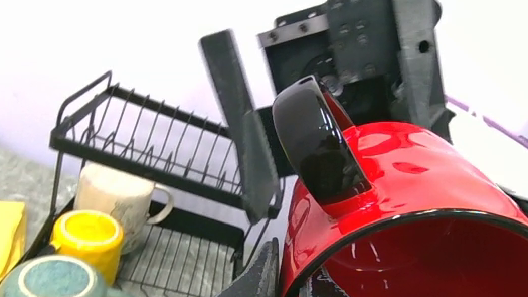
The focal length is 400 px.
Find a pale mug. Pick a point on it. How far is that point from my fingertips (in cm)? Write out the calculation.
Where the fingertips would meet: pixel (293, 252), depth ≈ 14.9 cm
Pale mug: pixel (113, 192), depth ≈ 55.9 cm
Forward = object depth - fingertip depth = 55.9 - 14.9 = 41.0 cm
Right of the fingertips ≈ -27.4 cm
Down from the fingertips ≈ -3.6 cm
Straight-line distance = √(forward² + right² + down²) = √(41.0² + (-27.4)² + (-3.6)²) = 49.4 cm
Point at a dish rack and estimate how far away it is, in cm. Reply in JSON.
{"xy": [188, 258], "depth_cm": 68.3}
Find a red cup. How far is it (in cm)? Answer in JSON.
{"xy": [394, 254], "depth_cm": 17.1}
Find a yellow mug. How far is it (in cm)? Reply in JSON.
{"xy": [88, 236], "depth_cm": 50.5}
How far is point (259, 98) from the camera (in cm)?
71.0
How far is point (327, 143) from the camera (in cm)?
10.1
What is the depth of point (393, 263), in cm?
17.1
